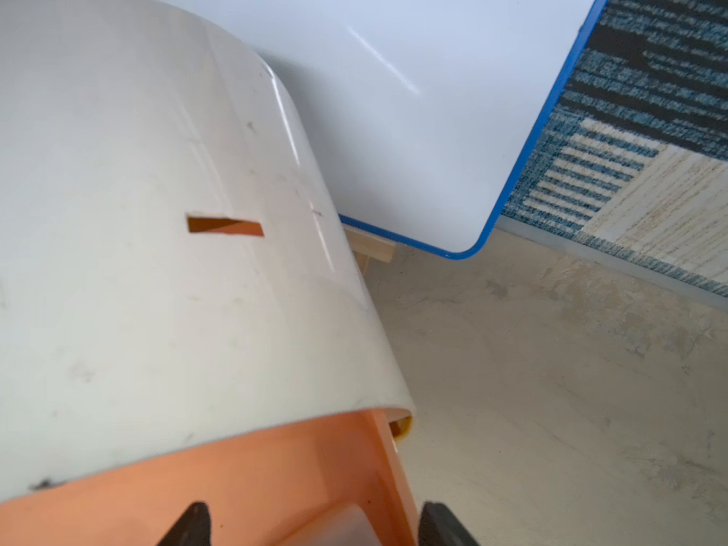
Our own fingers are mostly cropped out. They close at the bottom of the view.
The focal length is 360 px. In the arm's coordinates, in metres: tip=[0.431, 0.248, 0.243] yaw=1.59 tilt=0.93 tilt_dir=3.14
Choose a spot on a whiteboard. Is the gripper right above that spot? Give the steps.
Whiteboard: at (425, 86)
Where the gripper would land: (308, 519)
Offset right in the picture ~ 0.069 m
Offset up in the picture ~ 0.237 m
Picture right, in the arm's axes = (cos(yaw), sin(yaw)) = (cos(1.59), sin(1.59)) = (-0.019, 1.000)
Picture up, in the arm's axes = (-sin(yaw), cos(yaw)) = (-1.000, -0.019)
Move = offset right * picture right + offset up * picture up = 0.069 * (-0.019, 1.000) + 0.237 * (-1.000, -0.019) = (-0.238, 0.064) m
New position = tip + move = (0.431, 0.248) + (-0.238, 0.064) = (0.193, 0.312) m
Distance to move = sqrt((-0.238)**2 + 0.064**2) = 0.246 m
Lined up (within 0.02 m)? 0.246 >= 0.02, so no
